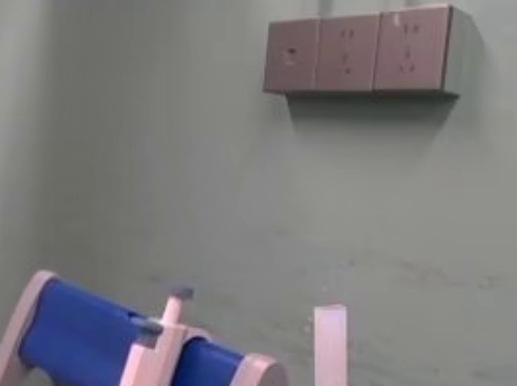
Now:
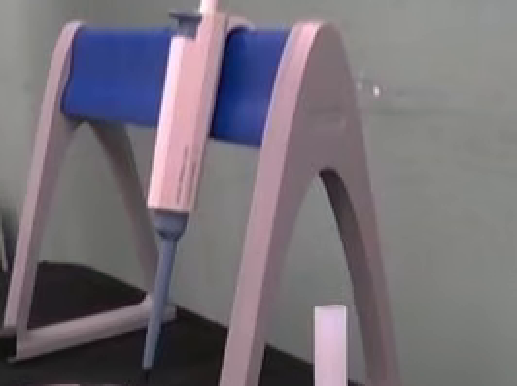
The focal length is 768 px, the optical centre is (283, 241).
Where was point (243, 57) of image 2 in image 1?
[196, 367]
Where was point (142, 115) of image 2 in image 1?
out of view
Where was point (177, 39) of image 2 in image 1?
[138, 347]
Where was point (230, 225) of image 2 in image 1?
out of view
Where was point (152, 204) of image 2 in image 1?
out of view
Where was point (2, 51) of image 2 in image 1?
out of view
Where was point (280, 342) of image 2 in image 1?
out of view
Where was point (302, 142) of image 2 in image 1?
out of view
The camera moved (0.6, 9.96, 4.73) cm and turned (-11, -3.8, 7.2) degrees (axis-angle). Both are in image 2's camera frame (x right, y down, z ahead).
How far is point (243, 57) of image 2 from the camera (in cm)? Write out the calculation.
In image 1: (196, 367)
Lens distortion: small
Corrected for the turn = (196, 367) rotated by (11, 3.8, -7.2) degrees = (255, 225)
Disparity in y = 225 - 57 = 168 px
Pixels from centre = 225 - 241 = -16 px
Depth = (focal length * move down - pixels from centre * move ahead) / disparity = (768 * 9.96 - (-16) * 4.73) / 168 = (7649.28 - (-75.68)) / 168 = 7724.96 / 168 = 46.0 cm
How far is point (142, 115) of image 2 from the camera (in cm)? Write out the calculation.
In image 1: out of view, so can't triangulate
Depth by eye: about 53.1 cm
